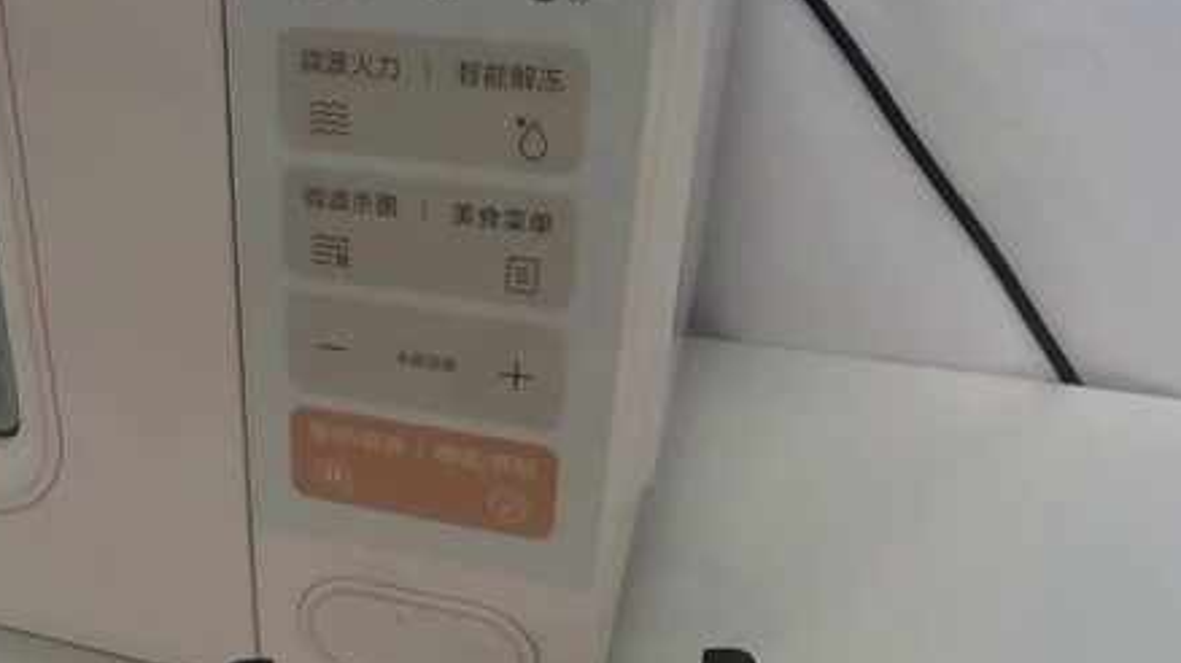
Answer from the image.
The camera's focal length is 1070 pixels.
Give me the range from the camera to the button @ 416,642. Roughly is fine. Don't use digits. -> twenty-five centimetres
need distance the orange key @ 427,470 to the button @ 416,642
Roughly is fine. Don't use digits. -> five centimetres
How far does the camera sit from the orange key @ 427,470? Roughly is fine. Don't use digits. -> twenty-three centimetres
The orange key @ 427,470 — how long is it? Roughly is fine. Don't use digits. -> six centimetres
